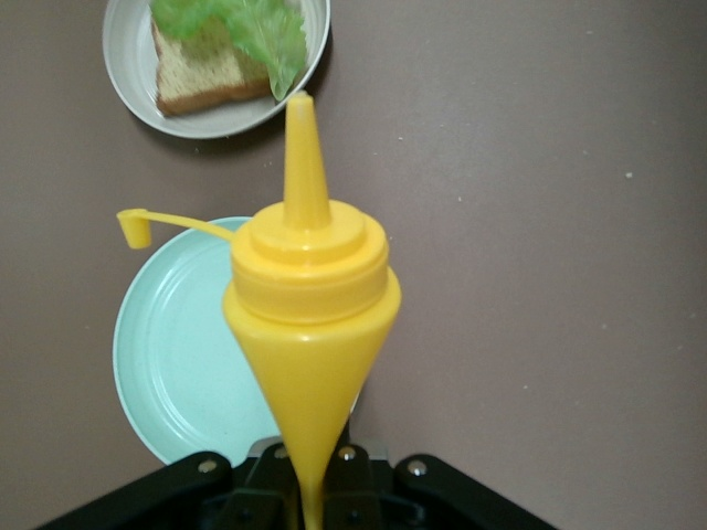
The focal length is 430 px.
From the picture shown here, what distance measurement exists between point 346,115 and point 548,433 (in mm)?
290

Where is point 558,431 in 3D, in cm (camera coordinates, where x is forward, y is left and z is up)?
(30.4, -14.5, -11.8)

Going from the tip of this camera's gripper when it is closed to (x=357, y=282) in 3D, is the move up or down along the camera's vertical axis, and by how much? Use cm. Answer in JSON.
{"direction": "up", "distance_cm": 5.7}

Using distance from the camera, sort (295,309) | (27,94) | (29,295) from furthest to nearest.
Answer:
(27,94) > (29,295) > (295,309)

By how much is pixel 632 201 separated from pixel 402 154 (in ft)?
0.577

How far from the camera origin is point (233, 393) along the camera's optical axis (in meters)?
0.334

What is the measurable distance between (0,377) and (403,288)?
0.361m

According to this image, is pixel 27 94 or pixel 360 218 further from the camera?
pixel 27 94

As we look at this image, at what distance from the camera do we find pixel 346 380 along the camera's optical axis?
98mm

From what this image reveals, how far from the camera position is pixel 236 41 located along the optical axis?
0.338m

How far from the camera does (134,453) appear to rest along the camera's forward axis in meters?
0.347

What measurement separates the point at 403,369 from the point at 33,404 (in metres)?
0.319

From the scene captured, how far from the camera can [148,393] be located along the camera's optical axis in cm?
33.5

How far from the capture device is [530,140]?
0.331m

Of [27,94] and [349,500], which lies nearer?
[349,500]

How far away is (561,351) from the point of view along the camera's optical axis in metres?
0.310

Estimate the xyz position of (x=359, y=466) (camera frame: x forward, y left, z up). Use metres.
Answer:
(0.112, -0.001, -0.053)

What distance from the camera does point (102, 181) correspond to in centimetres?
38.1

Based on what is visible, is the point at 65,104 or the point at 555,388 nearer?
the point at 555,388

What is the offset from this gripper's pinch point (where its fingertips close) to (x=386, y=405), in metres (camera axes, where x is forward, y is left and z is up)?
(0.159, -0.033, -0.045)

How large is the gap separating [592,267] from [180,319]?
32.2 centimetres

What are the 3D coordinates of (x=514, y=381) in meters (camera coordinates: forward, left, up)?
(0.312, -0.116, -0.084)

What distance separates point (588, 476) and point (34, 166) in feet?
1.736

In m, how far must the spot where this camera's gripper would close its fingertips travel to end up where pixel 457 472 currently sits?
0.067

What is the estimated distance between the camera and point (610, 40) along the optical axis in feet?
1.089

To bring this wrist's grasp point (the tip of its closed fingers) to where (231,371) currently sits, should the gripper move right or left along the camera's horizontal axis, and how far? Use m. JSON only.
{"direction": "left", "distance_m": 0.088}

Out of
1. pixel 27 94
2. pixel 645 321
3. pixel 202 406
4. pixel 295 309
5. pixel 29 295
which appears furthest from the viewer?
pixel 27 94
